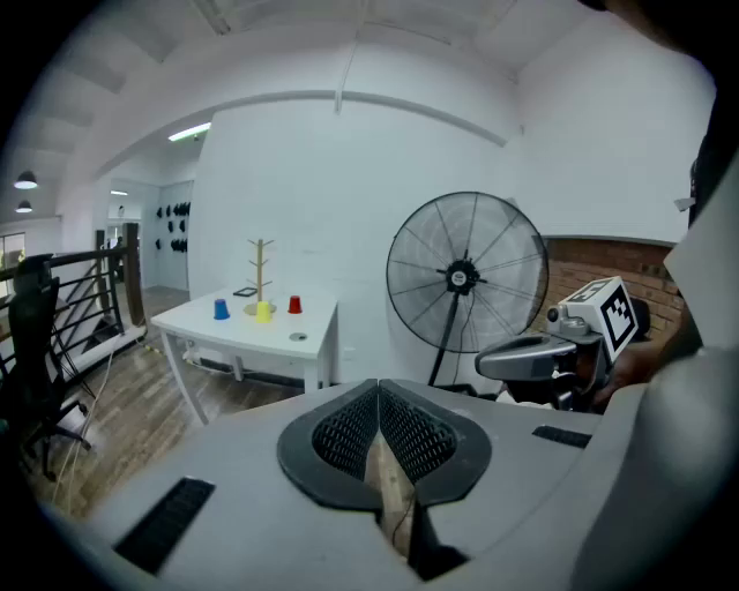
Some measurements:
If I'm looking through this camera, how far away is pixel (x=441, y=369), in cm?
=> About 128.8 cm
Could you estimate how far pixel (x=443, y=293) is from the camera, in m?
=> About 0.862 m
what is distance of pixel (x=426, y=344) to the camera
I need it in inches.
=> About 49.3 in
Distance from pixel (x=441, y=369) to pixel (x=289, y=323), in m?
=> About 1.186 m
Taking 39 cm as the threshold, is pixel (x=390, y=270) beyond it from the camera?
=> Yes
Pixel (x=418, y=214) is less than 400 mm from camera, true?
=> No
